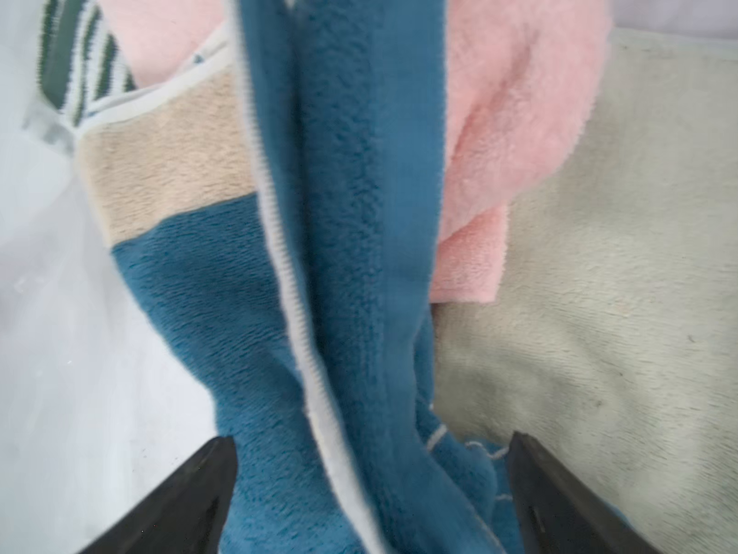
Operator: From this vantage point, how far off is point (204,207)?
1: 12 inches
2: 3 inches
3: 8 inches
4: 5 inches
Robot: 4
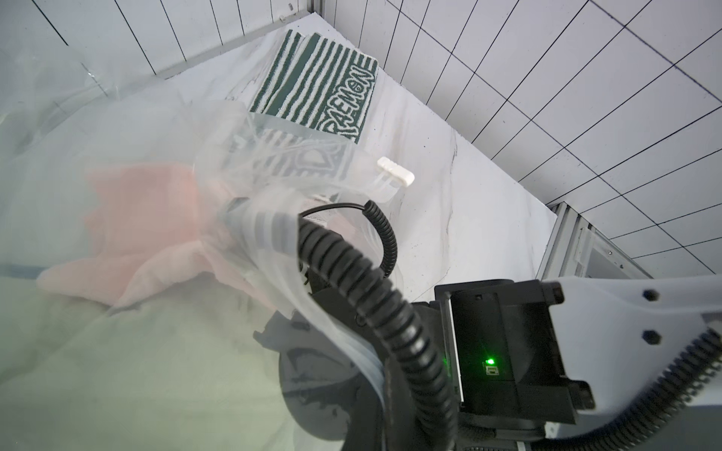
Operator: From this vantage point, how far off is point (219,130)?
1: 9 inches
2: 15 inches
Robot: 2
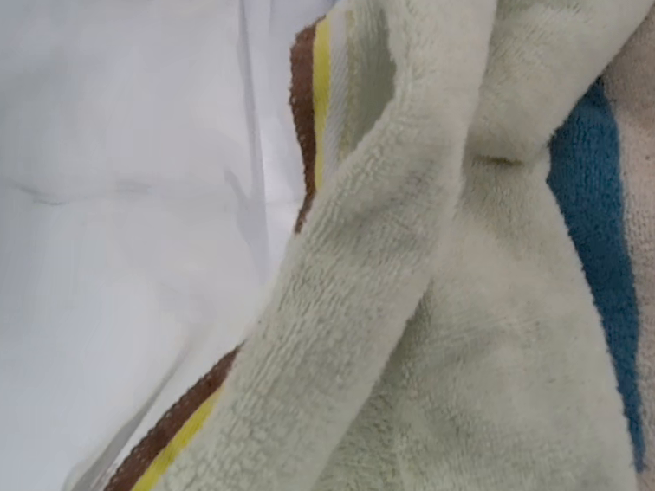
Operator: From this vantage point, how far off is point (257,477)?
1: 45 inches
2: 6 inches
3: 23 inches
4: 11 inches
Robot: 2
